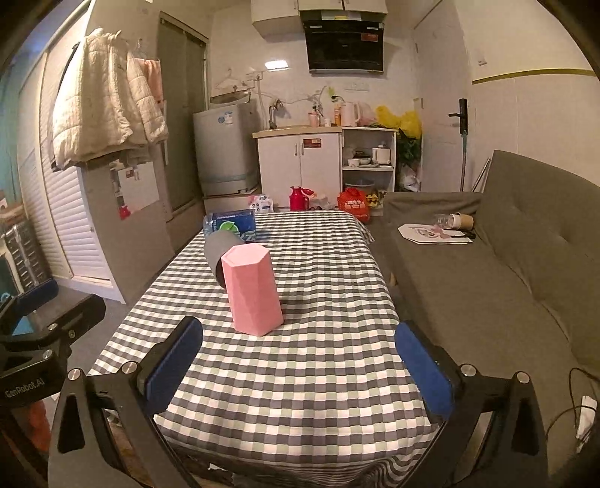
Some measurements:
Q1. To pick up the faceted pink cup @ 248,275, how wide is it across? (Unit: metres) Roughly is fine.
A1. Maybe 0.05 m.

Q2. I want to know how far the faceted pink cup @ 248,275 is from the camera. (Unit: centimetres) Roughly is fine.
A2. Roughly 23 cm.

